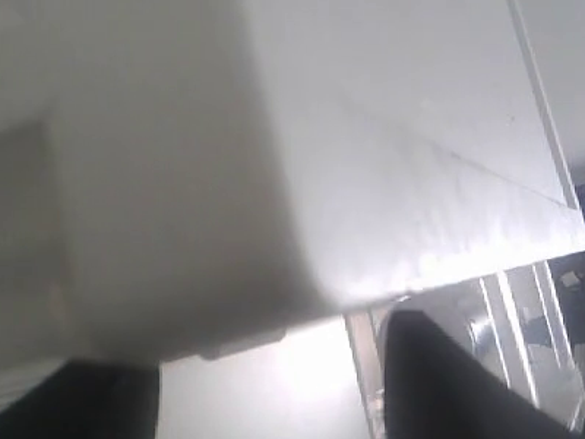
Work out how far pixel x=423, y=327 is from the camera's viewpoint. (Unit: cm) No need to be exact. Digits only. 11
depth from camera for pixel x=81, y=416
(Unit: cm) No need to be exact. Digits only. 8
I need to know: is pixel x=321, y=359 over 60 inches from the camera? no
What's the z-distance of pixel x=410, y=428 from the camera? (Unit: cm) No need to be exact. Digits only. 10
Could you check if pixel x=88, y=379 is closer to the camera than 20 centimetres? yes
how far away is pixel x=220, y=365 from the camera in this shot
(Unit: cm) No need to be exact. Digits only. 47
